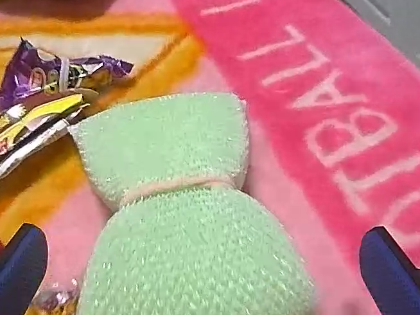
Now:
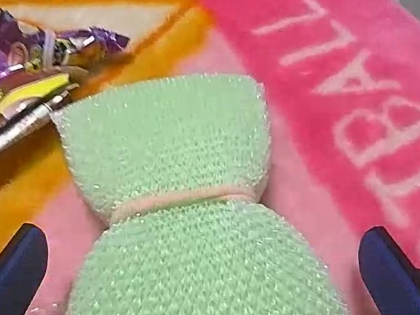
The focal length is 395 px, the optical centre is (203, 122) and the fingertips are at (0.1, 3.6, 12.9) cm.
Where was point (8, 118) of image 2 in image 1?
[31, 130]
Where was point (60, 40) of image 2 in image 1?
[74, 66]
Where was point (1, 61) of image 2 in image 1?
[23, 83]
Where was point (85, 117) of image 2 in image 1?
[97, 127]
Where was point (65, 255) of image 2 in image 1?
[81, 238]
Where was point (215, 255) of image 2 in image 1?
[201, 226]
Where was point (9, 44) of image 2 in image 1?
[30, 69]
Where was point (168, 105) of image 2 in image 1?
[166, 117]
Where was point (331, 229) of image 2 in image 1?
[300, 213]
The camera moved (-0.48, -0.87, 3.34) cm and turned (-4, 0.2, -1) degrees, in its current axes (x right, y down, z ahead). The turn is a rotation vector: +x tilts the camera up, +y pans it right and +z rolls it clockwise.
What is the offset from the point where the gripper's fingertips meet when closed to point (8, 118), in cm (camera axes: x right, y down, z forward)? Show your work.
Same point in image 1: (31, 130)
Lens distortion: too large to triangulate
Estimated depth ≈ 15.4 cm
Right of the camera ≈ -8.3 cm
Down from the camera ≈ -0.2 cm
From the fingertips = (right, down, depth) - fingertips = (-8.3, -0.2, 15.4) - (0.1, 3.6, 12.9) = (-8.4, -3.8, 2.5) cm
Between the fingers? no
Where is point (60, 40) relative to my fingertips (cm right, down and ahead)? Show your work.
Same point in image 1: (74, 66)
Lens distortion: too large to triangulate
Estimated depth ≈ 18.9 cm
Right of the camera ≈ -7.3 cm
Down from the camera ≈ -4.2 cm
From the fingertips = (right, down, depth) - fingertips = (-7.3, -4.2, 18.9) - (0.1, 3.6, 12.9) = (-7.4, -7.8, 6.0) cm
Between the fingers? no
